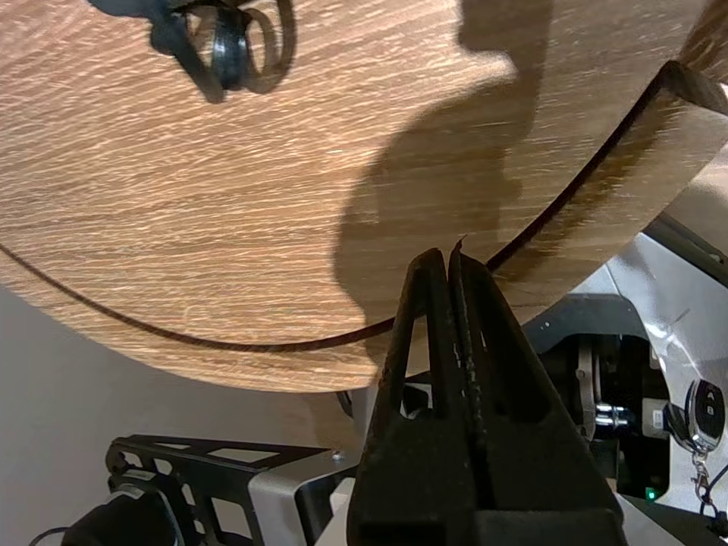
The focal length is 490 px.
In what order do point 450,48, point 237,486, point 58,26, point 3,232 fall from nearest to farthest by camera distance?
point 450,48
point 58,26
point 3,232
point 237,486

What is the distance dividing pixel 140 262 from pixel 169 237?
2.6 centimetres

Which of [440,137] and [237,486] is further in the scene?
[237,486]

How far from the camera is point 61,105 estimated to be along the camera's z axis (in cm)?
18.4

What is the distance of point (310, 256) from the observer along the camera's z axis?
0.557 ft

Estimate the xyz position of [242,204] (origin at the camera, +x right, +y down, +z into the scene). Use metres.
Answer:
(-0.042, -0.024, 0.172)

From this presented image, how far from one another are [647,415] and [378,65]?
2.138 feet

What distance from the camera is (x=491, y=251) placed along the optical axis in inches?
5.32

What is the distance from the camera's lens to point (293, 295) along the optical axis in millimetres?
183

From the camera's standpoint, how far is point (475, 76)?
0.118 metres

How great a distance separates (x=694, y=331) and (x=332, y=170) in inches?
18.57

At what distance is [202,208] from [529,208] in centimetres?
11.6

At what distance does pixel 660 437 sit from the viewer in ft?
1.982

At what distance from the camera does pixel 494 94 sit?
11.7 centimetres

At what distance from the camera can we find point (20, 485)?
0.799m

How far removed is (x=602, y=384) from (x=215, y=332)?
57.1 cm

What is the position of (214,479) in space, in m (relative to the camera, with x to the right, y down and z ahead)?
(-0.147, 0.205, 0.495)

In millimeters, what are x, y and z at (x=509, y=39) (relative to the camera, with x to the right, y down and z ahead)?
(34, -54, 111)

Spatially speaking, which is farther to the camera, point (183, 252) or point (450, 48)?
point (183, 252)

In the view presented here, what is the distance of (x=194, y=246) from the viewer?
19.4cm

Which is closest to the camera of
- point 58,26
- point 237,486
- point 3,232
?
point 58,26

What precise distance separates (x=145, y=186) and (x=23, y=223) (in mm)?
90

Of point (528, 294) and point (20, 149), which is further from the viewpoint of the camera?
point (20, 149)
